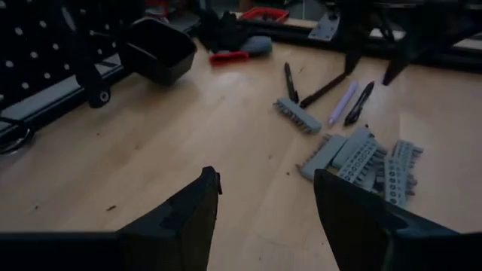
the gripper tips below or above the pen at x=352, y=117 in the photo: below
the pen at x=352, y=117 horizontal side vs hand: right
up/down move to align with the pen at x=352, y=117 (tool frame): 0.035m down
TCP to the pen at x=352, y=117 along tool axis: 0.240m
